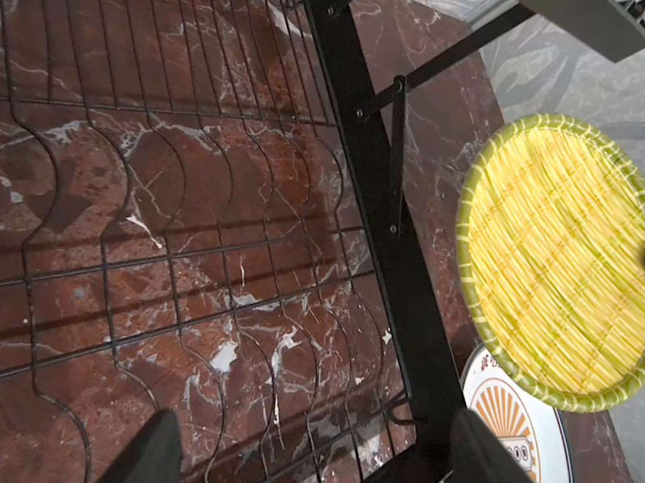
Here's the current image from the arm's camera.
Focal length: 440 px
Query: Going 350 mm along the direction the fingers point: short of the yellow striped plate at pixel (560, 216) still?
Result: no
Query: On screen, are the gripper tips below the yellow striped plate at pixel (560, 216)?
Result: yes
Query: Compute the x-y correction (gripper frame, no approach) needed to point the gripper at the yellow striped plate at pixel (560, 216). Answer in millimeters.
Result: 160 mm right and 60 mm down
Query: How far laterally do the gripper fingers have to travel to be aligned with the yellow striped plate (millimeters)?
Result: 160 mm right
